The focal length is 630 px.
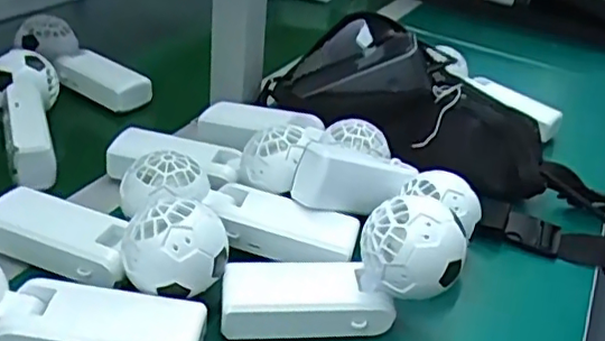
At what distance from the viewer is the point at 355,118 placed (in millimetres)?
520

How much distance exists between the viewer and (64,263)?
0.41 meters

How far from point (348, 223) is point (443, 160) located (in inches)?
5.59

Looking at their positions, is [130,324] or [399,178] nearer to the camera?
[130,324]

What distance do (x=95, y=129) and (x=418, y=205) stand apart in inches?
16.39

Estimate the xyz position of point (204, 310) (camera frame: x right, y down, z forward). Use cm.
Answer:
(-5.7, 8.2, 37.4)

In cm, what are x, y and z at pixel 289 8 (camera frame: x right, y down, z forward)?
(-2.2, -28.0, 109.4)

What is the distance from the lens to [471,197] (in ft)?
1.49

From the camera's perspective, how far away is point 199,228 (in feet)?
1.25

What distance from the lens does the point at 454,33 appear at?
0.91 meters

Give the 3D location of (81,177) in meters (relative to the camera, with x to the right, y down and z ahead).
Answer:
(-0.229, 0.007, 0.664)

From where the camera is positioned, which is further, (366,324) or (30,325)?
(366,324)

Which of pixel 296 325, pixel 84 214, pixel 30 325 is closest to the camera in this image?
pixel 30 325

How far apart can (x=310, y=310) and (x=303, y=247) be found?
2.51 inches

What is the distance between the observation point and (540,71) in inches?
35.54

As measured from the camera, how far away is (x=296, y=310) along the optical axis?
383 millimetres

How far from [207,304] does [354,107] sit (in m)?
0.27

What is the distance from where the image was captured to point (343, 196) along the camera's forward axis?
0.47 m

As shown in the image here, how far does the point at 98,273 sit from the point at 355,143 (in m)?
0.23

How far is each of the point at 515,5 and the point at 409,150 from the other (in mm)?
686

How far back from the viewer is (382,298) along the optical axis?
0.39 m

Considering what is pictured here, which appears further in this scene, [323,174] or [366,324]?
[323,174]

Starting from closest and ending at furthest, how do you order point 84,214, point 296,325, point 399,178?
point 296,325, point 84,214, point 399,178
